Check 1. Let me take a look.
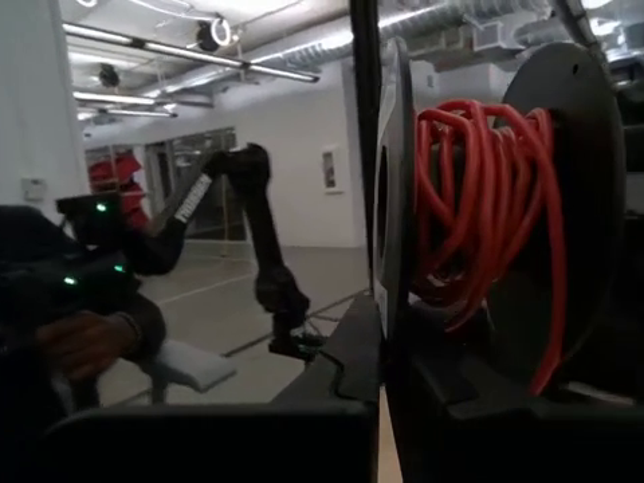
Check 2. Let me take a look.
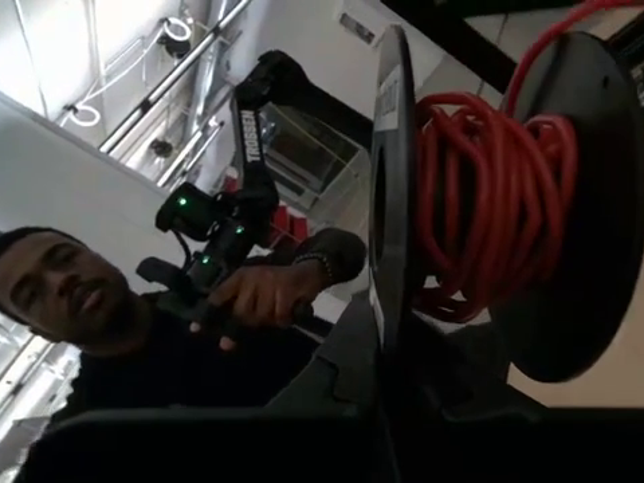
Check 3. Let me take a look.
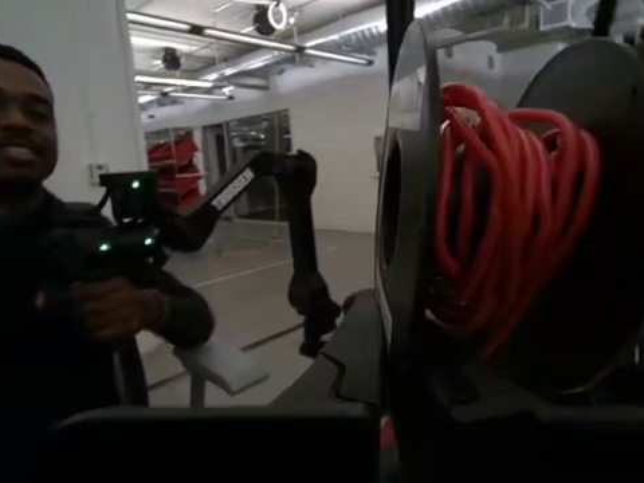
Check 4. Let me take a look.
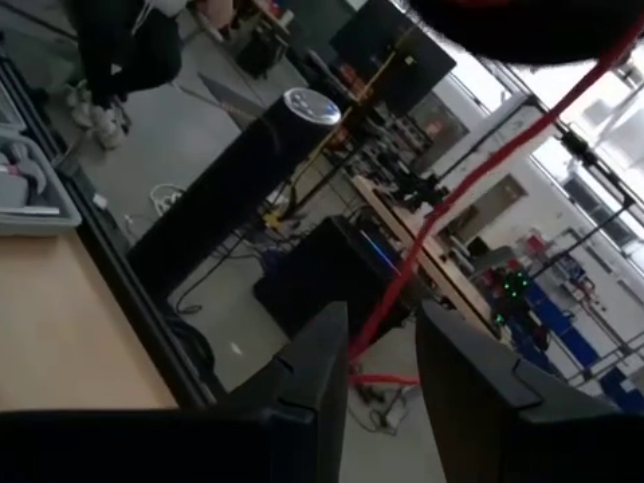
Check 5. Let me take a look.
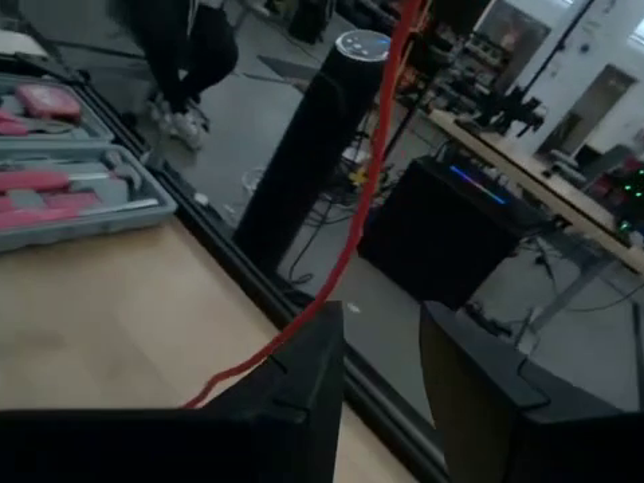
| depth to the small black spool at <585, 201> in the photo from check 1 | 89 mm |
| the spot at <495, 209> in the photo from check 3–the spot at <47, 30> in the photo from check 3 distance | 2813 mm |
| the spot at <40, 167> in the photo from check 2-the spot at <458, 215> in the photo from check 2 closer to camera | the spot at <458, 215> in the photo from check 2 |
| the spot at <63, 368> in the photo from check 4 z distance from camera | 347 mm |
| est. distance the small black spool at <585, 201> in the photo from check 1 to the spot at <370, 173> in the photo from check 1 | 595 mm |
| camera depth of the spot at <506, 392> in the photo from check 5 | 61 mm |
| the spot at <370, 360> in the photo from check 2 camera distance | 71 mm |
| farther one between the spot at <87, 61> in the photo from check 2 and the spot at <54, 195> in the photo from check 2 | the spot at <87, 61> in the photo from check 2 |
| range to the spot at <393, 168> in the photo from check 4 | 2789 mm |
